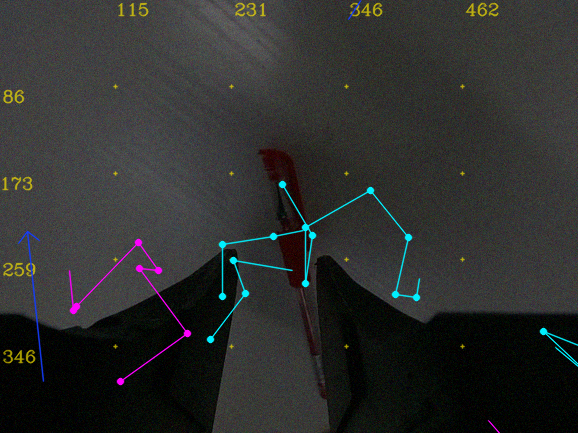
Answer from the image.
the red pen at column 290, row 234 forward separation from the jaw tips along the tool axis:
1 centimeter.
